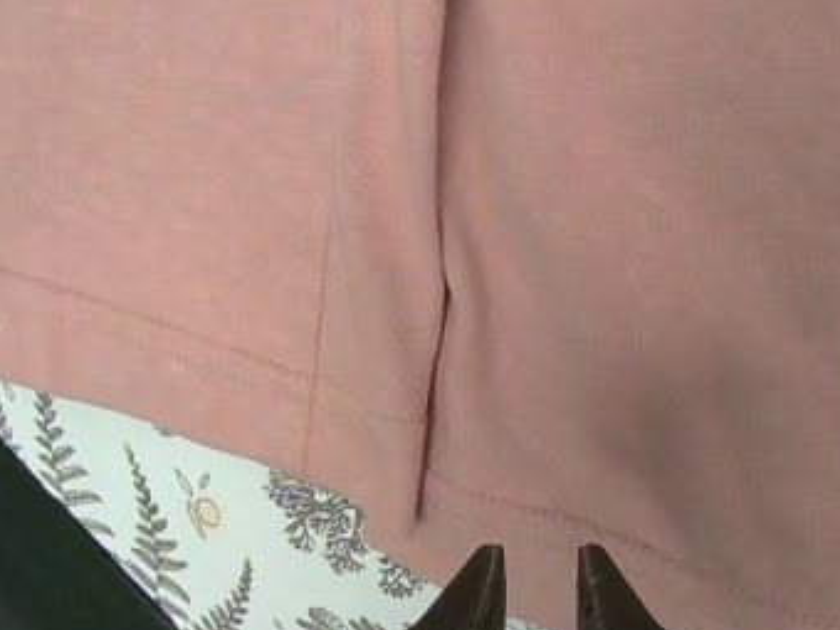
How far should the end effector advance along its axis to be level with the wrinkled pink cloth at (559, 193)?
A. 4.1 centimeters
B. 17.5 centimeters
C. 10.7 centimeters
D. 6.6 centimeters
D
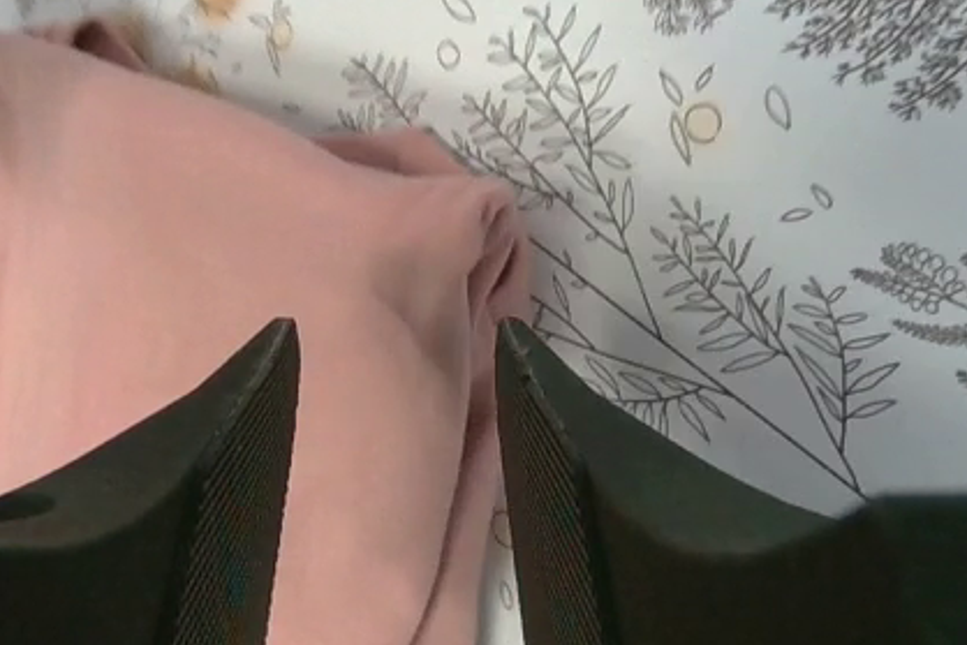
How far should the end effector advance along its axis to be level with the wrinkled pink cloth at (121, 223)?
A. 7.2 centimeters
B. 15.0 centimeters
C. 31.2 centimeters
A
